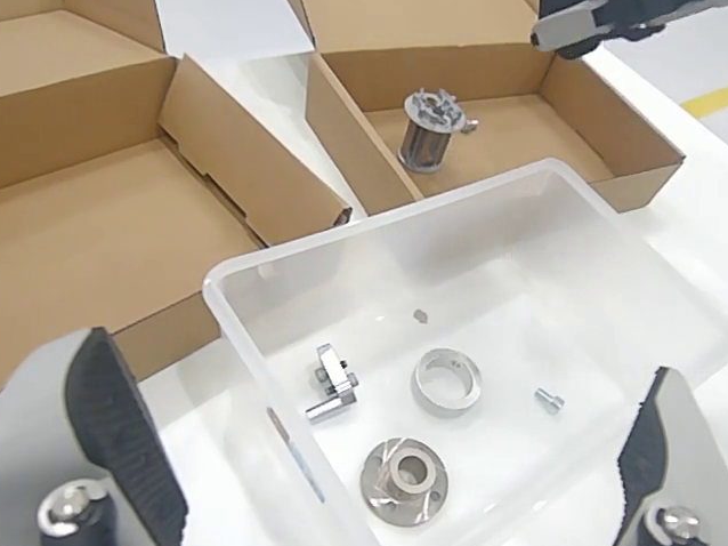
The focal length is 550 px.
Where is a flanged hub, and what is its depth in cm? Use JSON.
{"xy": [409, 481], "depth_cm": 35.5}
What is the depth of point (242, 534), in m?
0.32
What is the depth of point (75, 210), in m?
0.42
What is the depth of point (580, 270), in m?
0.44
